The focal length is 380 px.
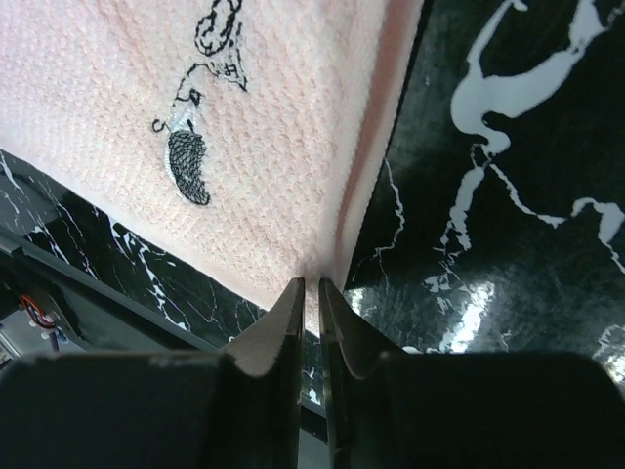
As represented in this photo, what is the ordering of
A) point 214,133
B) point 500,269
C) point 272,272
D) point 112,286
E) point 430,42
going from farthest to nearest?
point 112,286 > point 272,272 > point 214,133 > point 500,269 > point 430,42

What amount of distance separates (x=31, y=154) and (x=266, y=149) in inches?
6.42

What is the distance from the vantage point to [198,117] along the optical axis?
0.132m

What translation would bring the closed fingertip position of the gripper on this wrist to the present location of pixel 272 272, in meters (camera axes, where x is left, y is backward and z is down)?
(0.016, -0.007, -0.006)

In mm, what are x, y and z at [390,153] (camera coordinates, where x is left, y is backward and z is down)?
(-21, -107, -24)

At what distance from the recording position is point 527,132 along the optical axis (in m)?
0.086

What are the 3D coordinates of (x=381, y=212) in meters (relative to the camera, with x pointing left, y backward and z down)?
(-0.020, -0.120, -0.008)

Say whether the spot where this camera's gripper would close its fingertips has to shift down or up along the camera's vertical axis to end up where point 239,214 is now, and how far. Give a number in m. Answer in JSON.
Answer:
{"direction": "up", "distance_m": 0.029}

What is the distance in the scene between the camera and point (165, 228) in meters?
0.180

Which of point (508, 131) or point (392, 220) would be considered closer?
point (508, 131)

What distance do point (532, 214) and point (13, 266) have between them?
1.437ft

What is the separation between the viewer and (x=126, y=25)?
126 millimetres

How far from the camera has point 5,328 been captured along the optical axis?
0.640 metres

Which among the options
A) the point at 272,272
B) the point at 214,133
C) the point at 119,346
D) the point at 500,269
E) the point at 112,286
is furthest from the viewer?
the point at 119,346

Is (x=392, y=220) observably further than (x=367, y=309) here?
No

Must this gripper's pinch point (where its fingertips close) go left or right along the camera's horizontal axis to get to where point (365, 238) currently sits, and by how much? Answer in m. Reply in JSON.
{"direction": "right", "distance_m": 0.018}

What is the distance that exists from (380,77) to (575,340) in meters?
0.093

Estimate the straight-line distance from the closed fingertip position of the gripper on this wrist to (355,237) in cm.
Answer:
3.2

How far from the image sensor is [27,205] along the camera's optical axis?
0.903 feet

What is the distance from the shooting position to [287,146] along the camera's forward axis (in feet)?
0.394

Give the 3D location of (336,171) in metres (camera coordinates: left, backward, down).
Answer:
(-0.006, -0.116, -0.020)

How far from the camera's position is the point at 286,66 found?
0.343ft

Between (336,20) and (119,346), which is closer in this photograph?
(336,20)

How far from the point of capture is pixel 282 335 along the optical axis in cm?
9.1

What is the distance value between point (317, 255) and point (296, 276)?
0.055ft

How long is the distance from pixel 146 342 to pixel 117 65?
0.758ft
